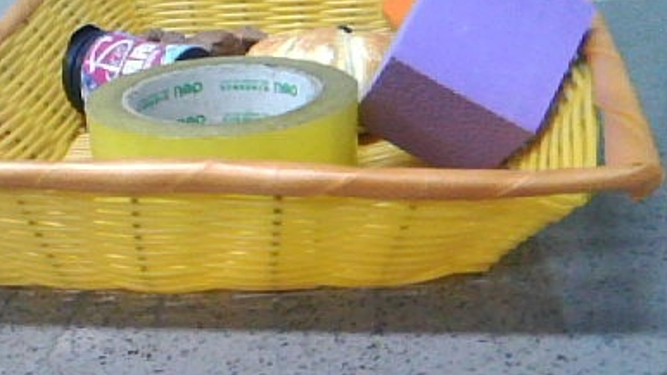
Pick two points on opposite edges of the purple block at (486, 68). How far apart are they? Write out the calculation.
Real size ≈ 6.2 cm
Opposite edges: (402, 24), (554, 103)
Apparent size = √((554 − 402)² + (103 − 24)²) = 171 px
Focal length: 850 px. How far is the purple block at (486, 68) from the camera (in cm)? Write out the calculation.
Distance = focal length × real size ÷ apparent size = 850 × 6.2 ÷ 171 = 30.8 cm
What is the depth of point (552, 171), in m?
0.260
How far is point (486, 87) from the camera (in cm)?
31.1
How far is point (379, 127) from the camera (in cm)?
34.7
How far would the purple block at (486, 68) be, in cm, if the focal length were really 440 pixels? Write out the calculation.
Distance = focal length × real size ÷ apparent size = 440 × 6.2 ÷ 171 = 16.0 cm
